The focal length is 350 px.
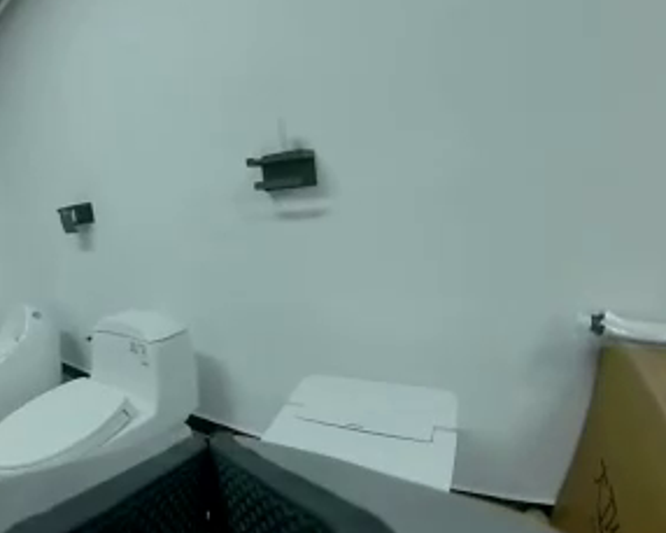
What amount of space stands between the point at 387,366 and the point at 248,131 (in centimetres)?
81.2

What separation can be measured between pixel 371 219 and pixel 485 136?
0.34 m

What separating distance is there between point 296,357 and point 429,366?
413 millimetres

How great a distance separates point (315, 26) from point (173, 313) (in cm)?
114.2

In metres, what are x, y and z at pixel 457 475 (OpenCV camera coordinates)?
(0.416, 0.631, 1.038)

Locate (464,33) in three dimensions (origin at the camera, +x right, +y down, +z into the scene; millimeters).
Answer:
(340, -534, 775)

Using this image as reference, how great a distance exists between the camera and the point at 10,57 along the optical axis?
137.2 centimetres

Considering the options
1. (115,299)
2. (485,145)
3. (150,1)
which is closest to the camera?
(485,145)

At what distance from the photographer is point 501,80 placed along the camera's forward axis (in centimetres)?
78.0

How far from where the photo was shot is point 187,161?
1.11 metres

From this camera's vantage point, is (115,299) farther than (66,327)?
No

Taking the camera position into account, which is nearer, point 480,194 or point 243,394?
point 480,194

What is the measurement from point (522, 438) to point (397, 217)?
705 millimetres

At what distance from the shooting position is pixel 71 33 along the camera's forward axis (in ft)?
3.81

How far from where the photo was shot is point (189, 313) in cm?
128.3

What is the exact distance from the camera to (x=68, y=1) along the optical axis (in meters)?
1.12

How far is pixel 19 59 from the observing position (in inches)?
52.87

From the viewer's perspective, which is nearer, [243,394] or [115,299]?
[243,394]

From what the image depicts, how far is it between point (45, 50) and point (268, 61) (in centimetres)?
141.2

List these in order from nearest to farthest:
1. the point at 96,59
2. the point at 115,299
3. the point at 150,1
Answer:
the point at 150,1, the point at 96,59, the point at 115,299

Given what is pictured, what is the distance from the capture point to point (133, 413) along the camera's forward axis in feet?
2.98

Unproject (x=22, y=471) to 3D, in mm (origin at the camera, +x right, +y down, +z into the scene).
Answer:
(-733, 540, 575)

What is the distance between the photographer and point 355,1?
0.82 metres
